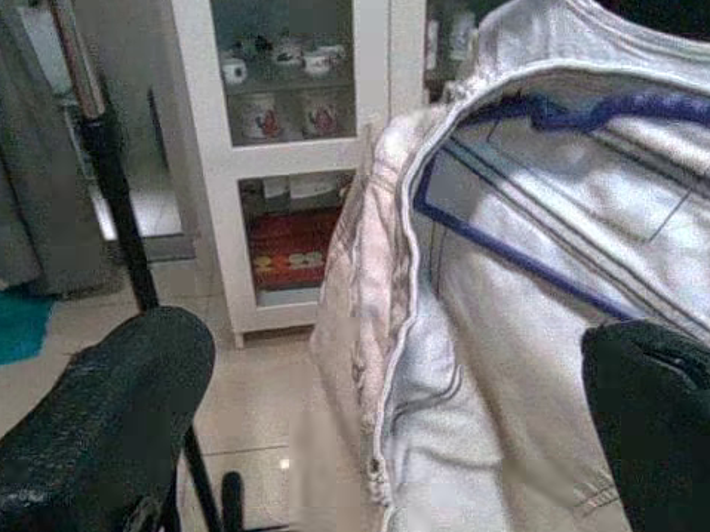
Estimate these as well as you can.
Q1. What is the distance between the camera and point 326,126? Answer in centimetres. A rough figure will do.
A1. Around 110 centimetres

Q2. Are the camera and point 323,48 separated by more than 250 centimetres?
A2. No

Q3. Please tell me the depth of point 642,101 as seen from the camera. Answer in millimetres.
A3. Around 206 millimetres

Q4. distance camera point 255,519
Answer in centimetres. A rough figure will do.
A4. Around 93 centimetres

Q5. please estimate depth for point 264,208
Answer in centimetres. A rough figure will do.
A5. Around 115 centimetres

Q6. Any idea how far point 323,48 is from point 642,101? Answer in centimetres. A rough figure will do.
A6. Around 91 centimetres

